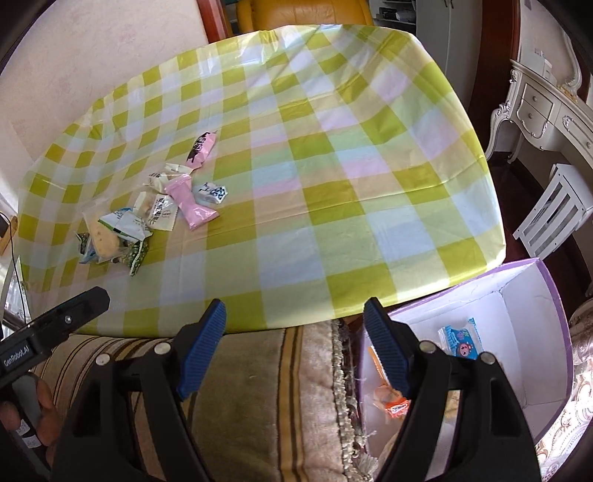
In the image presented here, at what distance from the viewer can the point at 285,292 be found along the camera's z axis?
194 millimetres

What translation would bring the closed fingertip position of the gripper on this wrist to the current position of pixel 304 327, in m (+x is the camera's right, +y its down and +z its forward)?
(0.006, 0.035, 0.061)

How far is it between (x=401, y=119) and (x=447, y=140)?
0.249 ft

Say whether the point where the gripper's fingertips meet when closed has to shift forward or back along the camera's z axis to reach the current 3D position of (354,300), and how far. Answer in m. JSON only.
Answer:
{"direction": "forward", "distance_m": 0.052}

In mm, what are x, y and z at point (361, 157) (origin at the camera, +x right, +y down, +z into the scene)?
(85, -112, 272)

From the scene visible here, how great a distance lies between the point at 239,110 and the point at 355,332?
0.44m

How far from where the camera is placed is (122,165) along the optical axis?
1.284 feet

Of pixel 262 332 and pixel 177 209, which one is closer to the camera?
pixel 262 332

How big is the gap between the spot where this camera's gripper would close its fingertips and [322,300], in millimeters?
60

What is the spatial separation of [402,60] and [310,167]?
231mm

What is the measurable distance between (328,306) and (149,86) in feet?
2.24

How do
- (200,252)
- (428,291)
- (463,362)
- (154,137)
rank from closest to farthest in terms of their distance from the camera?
(463,362) < (428,291) < (200,252) < (154,137)

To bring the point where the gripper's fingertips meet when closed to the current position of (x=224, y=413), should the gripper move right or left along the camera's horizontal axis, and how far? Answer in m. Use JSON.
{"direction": "left", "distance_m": 0.045}

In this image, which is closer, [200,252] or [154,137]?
[200,252]

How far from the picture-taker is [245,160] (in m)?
0.30

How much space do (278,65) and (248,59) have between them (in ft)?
0.31

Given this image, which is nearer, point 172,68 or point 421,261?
point 421,261

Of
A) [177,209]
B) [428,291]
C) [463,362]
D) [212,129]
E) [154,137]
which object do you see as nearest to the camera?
[463,362]

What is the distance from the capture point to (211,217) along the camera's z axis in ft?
0.80

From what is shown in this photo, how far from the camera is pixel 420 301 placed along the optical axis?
19.1cm

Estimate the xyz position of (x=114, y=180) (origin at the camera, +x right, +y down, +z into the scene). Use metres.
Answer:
(-0.393, -0.140, 0.367)

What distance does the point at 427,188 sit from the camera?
0.763 feet

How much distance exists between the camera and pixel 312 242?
0.708 feet

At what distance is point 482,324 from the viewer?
0.25m

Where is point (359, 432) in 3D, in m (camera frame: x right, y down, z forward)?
(0.049, 0.143, 0.124)

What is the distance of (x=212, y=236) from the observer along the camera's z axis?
0.779 feet

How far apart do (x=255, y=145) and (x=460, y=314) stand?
40.8 centimetres
